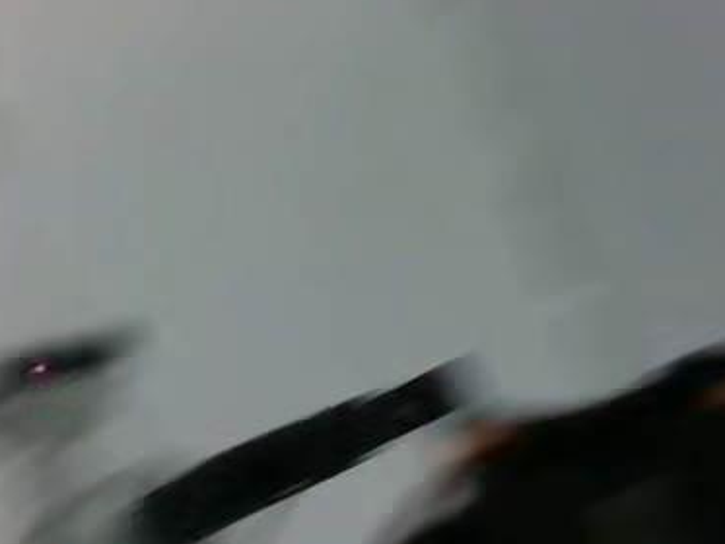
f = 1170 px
<question>Can you tell how far point [315, 370] is from the camera?</question>
<answer>Around 92.7 centimetres.</answer>
<question>How far apart are point [315, 370] and point [413, 210] in real space, point to point?</question>
<answer>It's about 14.8 centimetres.</answer>
<question>what is distance of point [232, 179] to the camera</question>
<answer>The camera is 90.5 centimetres from point [232, 179].</answer>
<question>How far from the camera would you say point [341, 292] is?</question>
<answer>I'd estimate 92.8 centimetres.</answer>
<question>For the log: distance between point [362, 298] and point [232, 179]?</question>
<answer>About 13.8 centimetres, straight-line.</answer>
